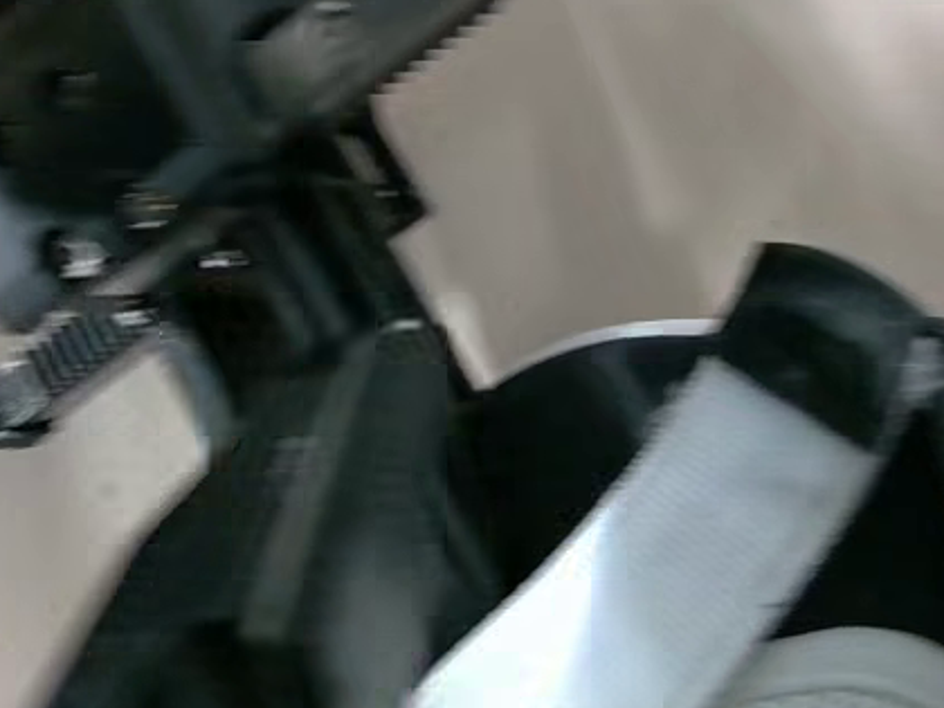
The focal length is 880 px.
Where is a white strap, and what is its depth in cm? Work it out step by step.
Location: (603, 661)
Edge pixels: (556, 555), (715, 694)
Size in the image = √((715 − 556)² + (694 − 555)²) = 211 px
Physical size ≈ 2.2 cm
Depth = focal length × physical size / size in the image = 880 × 2.2 / 211 = 9.2 cm
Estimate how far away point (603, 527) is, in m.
0.098
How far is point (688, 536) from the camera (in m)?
0.094
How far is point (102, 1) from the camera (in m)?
0.099
